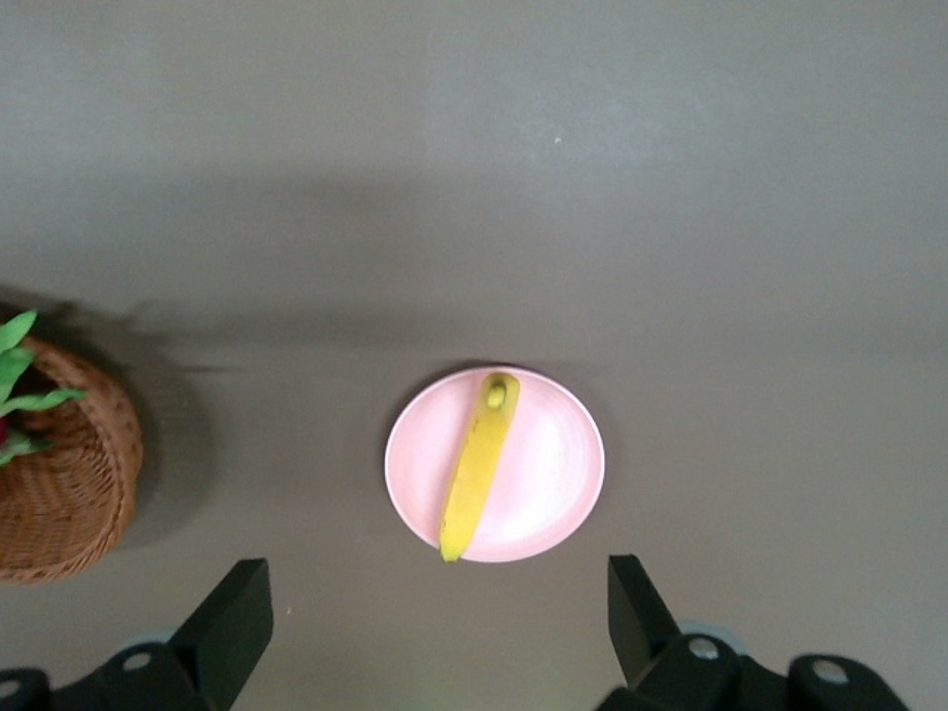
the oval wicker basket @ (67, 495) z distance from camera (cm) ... 52.5
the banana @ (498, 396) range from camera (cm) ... 48.9
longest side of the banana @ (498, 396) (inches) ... 7.1
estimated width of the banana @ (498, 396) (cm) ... 3.2
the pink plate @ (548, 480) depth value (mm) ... 538
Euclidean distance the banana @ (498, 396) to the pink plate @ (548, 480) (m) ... 0.108
